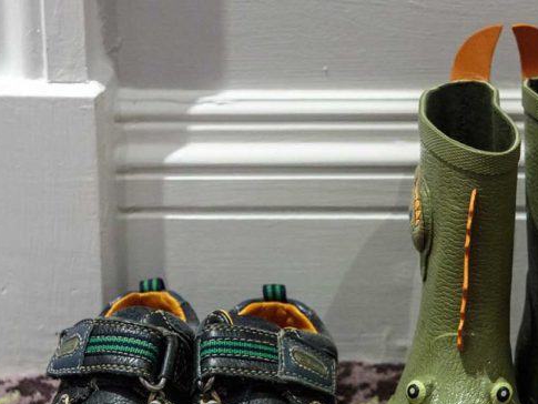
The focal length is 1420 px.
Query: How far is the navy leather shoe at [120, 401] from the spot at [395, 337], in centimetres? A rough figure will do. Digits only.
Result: 20
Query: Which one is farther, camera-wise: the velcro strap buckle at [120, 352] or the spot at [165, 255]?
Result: spot at [165, 255]
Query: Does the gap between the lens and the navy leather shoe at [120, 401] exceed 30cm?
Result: yes
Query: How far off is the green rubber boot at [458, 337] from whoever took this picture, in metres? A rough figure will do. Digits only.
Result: 0.64
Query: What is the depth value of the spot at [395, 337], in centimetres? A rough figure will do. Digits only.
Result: 80
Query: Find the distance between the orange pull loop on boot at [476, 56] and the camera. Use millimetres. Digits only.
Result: 675
